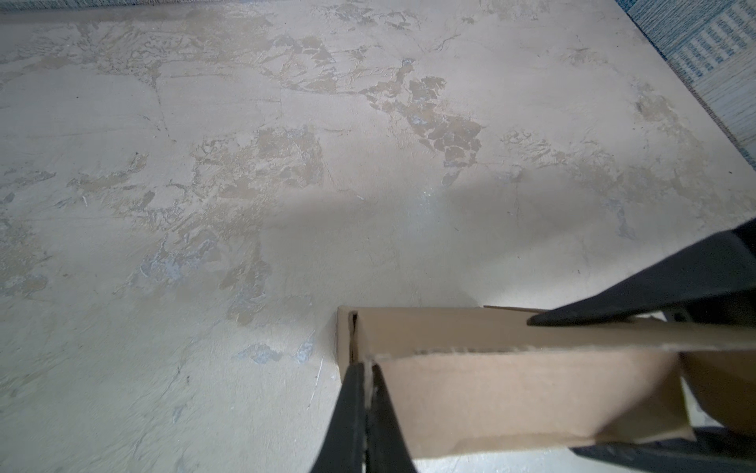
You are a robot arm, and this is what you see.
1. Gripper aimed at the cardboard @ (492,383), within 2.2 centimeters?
Nope.
